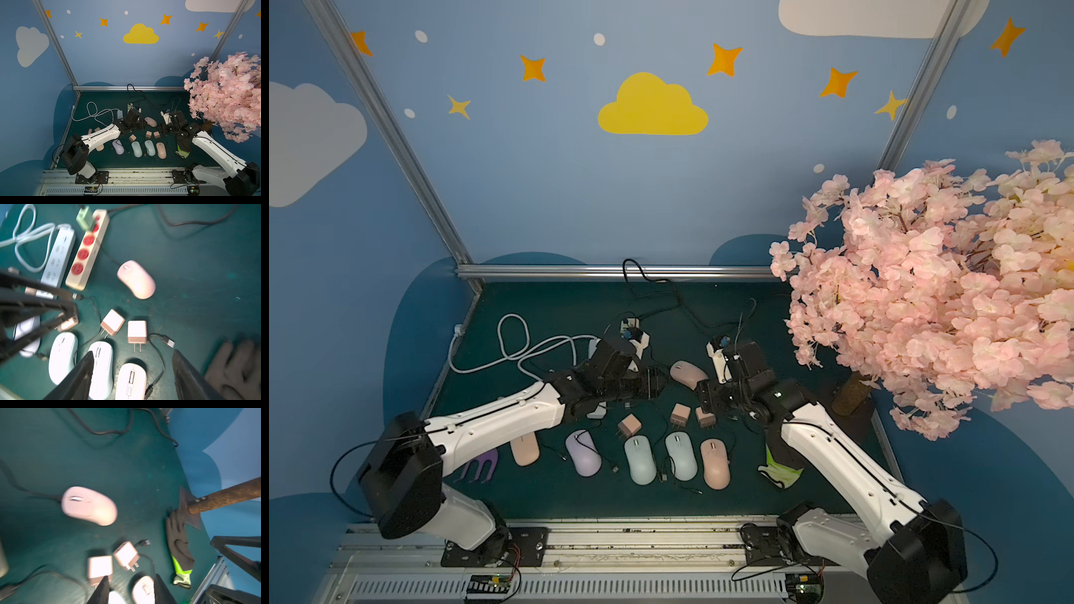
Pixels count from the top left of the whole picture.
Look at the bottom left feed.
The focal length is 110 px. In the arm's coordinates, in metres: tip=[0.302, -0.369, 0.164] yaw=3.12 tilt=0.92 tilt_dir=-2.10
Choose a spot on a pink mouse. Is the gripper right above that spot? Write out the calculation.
Pink mouse: at (89, 506)
Where the gripper would land: (93, 563)
Gap right in the picture ~ -0.019 m
Gap up in the picture ~ 0.097 m
Picture right, in the arm's axes = (cos(yaw), sin(yaw)) = (cos(3.12), sin(3.12)) = (-1.000, 0.022)
Picture up, in the arm's axes = (-sin(yaw), cos(yaw)) = (-0.022, -1.000)
Move = gap right * picture right + gap up * picture up = -0.019 * (-1.000, 0.022) + 0.097 * (-0.022, -1.000) = (0.017, -0.097) m
New position = tip + move = (0.302, -0.369) + (0.017, -0.097) = (0.319, -0.466) m
Distance to move = sqrt(0.017**2 + (-0.097)**2) = 0.098 m
Lined up (within 0.02 m)? 0.098 >= 0.02, so no
